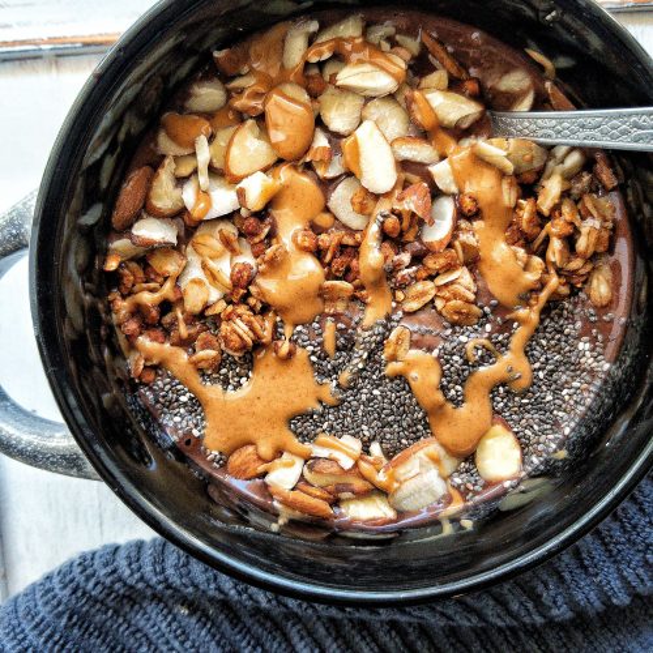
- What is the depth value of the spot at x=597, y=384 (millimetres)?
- 382 millimeters.
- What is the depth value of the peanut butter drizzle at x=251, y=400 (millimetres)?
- 375 millimeters.
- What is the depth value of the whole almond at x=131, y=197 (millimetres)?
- 371 millimeters.
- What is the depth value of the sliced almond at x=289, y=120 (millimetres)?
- 365 millimeters.
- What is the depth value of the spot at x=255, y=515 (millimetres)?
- 379 millimeters.
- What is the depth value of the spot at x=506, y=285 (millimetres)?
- 370 millimeters.
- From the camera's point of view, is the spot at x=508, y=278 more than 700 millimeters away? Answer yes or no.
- No.
